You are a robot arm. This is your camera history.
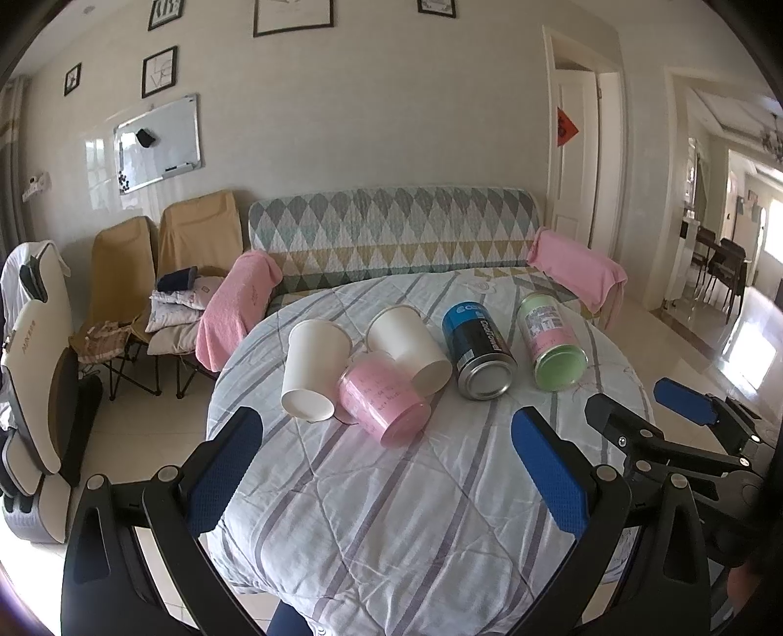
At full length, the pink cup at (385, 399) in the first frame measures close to 3.3 inches.
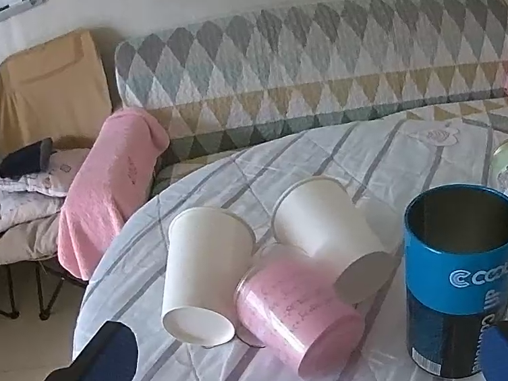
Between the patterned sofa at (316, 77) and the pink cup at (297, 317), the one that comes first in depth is the pink cup.
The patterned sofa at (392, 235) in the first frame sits 54.6 inches from the camera.
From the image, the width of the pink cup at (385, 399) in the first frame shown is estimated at 2.3 inches.
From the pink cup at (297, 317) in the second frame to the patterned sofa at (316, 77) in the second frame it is 48.9 inches.
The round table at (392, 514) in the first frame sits 7.6 inches from the camera.
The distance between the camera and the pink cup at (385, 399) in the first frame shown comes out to 9.3 inches.
